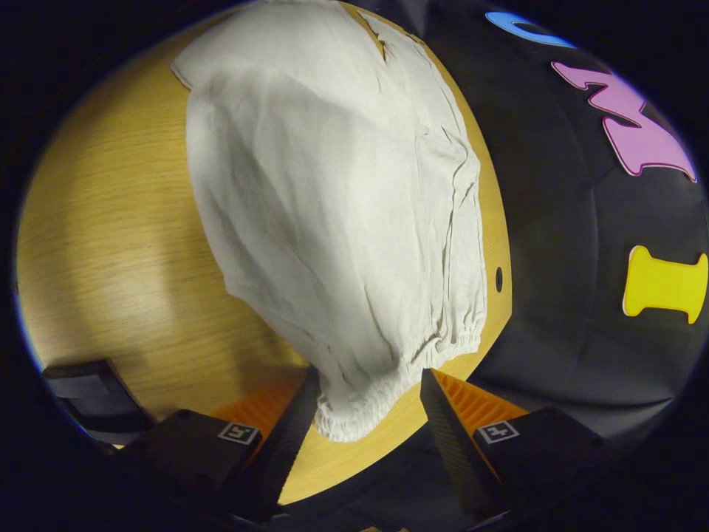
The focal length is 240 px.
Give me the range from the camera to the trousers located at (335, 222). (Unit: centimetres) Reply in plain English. Approximately 13.8cm.
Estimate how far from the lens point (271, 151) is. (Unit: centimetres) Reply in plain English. It's 11.2cm away.
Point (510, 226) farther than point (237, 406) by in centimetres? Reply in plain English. Around 41.6cm, I think.
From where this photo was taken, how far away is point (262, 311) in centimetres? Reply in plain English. Estimated at 11.7cm.
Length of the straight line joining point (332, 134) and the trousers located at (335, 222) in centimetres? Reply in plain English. I get 7.0cm.
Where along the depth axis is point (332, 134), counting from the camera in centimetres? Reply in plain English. Approximately 13.6cm.
